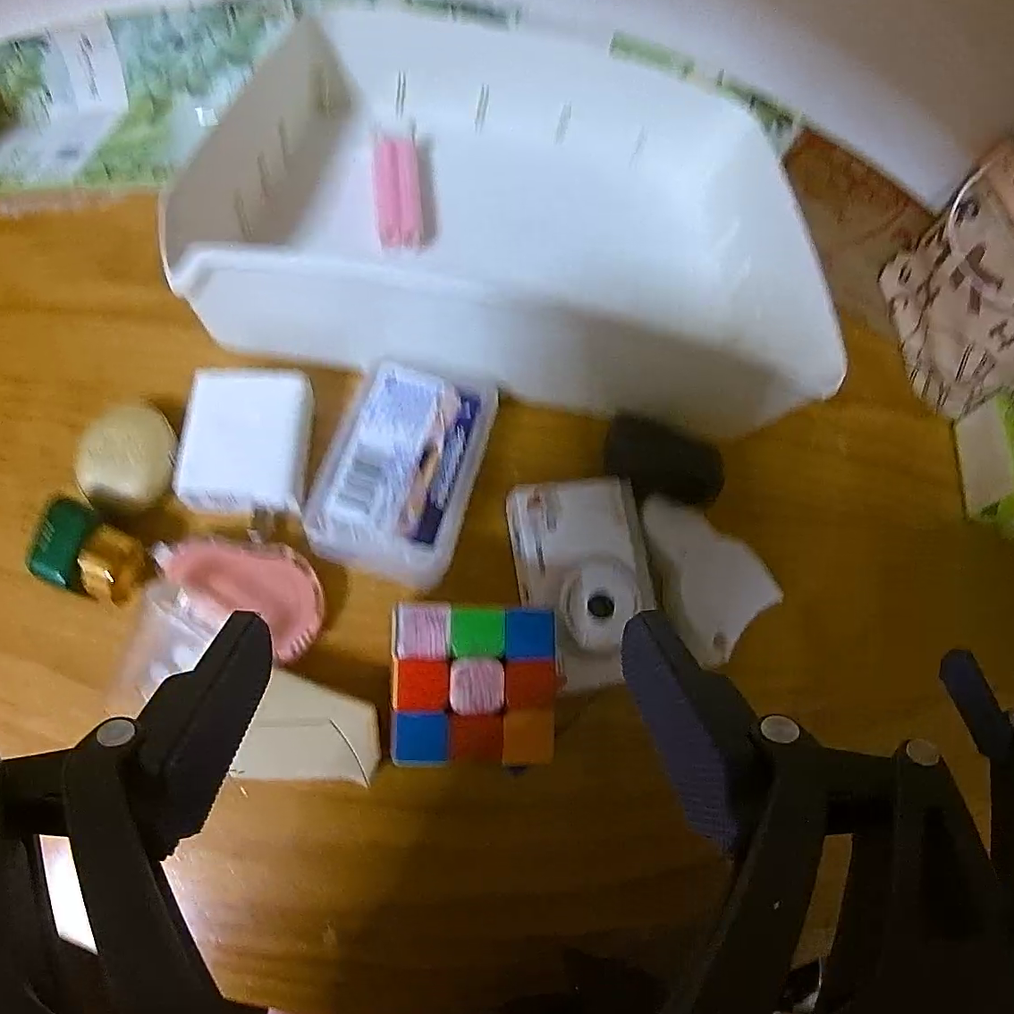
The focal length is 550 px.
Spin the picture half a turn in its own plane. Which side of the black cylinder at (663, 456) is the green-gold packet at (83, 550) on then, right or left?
right
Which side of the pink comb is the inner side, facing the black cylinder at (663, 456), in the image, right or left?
right
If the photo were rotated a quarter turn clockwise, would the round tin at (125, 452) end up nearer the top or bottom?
top
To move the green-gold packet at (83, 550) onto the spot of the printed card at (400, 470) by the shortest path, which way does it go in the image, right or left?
right
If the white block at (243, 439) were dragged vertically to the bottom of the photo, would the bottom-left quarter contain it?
yes
